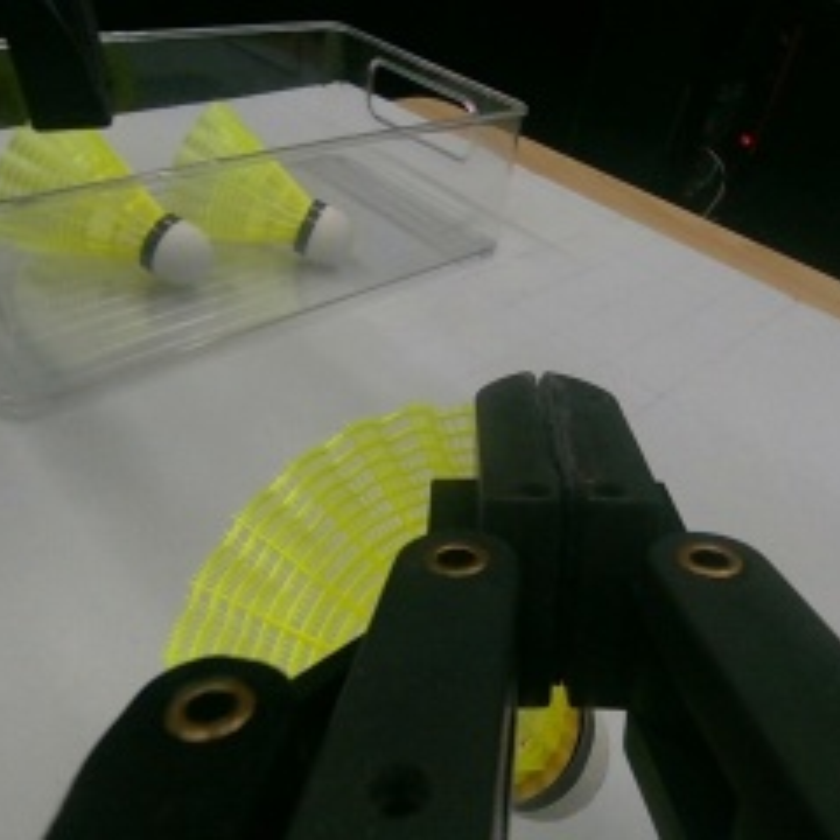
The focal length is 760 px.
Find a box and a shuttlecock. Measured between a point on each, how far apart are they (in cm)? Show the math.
Box: pixel (372, 166), depth ≈ 31.0 cm
Shuttlecock: pixel (250, 204), depth ≈ 27.6 cm
Difference across the image ≈ 4.7 cm
Depth difference = 31.0 - 27.6 = 3.4 cm
Straight-line distance = √(difference across the image² + depth difference²) = √(4.7² + 3.4²) = 5.8 cm
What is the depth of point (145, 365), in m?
0.29
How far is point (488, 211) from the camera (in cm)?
38.4
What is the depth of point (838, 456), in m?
0.32
